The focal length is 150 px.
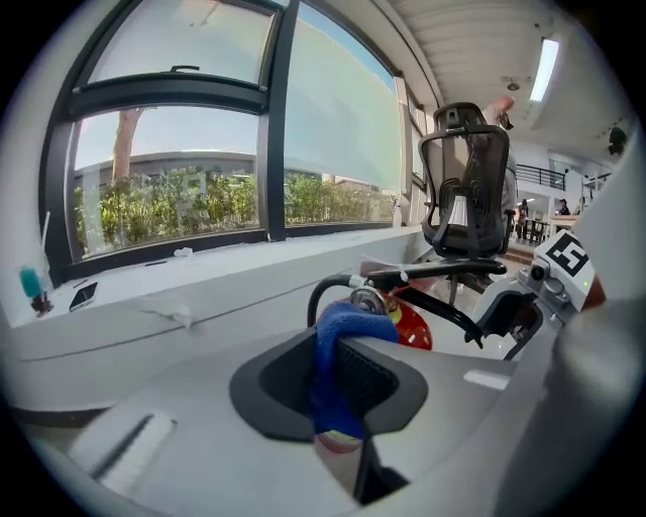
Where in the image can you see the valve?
(368, 300)

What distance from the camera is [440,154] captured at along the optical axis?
0.65 metres

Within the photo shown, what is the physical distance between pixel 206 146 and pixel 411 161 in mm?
2054

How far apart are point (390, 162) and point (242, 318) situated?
1.77 metres

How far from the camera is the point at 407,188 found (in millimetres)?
1626

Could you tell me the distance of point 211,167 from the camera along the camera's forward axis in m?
0.50

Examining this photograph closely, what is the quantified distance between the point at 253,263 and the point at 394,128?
196.7 cm

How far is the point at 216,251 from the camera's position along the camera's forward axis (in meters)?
0.48

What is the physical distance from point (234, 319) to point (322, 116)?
3.664 ft

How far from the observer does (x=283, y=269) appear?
401 millimetres

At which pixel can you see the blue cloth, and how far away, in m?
[348, 328], 0.092 m

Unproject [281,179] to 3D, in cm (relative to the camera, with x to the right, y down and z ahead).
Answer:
(-17.1, -32.5, 59.5)

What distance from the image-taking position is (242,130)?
0.53 metres

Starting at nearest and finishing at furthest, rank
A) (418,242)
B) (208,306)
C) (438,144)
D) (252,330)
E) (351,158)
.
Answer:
(208,306), (252,330), (438,144), (351,158), (418,242)

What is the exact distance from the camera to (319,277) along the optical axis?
1.642 ft

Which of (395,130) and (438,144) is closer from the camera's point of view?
(438,144)

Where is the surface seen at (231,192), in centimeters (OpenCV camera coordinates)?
(-39.2, -27.7, 58.1)

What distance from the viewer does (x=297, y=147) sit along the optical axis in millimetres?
708

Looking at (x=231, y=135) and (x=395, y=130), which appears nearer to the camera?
(x=231, y=135)
